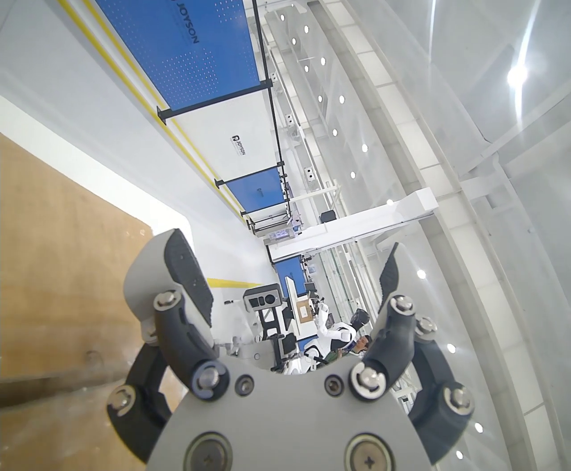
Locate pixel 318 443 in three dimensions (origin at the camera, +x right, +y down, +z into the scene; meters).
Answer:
(0.007, 0.052, 0.050)

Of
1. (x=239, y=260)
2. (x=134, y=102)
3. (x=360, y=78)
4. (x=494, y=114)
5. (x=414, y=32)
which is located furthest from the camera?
(x=360, y=78)

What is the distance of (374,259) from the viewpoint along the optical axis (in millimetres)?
7827

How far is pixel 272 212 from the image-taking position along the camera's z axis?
4.96 metres

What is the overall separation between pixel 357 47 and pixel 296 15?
3.16 metres

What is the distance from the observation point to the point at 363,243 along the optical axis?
796.7 centimetres

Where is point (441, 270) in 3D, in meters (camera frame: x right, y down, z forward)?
(4.762, 1.095, 6.599)

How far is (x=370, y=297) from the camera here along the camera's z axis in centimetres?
756.4

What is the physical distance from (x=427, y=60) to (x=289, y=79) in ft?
14.35

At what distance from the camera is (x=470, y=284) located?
565.9 centimetres

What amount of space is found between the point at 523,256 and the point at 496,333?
7.052 ft

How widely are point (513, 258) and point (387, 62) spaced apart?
689.5 centimetres

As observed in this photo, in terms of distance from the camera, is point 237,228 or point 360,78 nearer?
point 237,228

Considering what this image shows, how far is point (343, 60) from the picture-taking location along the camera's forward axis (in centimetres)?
722.5

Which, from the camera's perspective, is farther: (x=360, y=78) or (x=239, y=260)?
(x=360, y=78)

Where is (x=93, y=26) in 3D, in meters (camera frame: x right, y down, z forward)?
(-1.315, -1.386, 1.234)

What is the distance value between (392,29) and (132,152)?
8.51m

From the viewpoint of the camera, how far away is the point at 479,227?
5.78 meters

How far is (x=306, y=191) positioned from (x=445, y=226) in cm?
422.8

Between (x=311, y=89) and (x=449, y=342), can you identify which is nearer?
(x=449, y=342)

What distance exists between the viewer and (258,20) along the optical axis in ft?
5.03

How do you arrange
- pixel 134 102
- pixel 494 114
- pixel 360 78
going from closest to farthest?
pixel 134 102, pixel 494 114, pixel 360 78

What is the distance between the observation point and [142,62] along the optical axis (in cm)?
158.1
